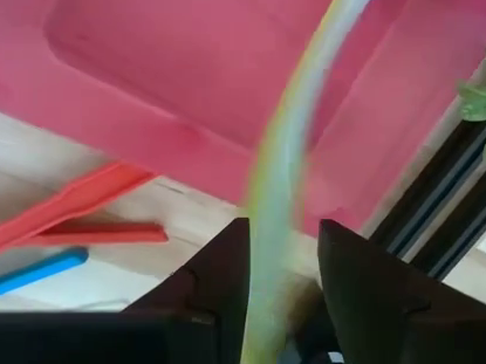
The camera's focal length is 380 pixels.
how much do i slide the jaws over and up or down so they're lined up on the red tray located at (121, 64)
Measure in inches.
left: 3.0 / up: 1.5

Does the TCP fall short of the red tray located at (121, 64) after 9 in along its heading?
no

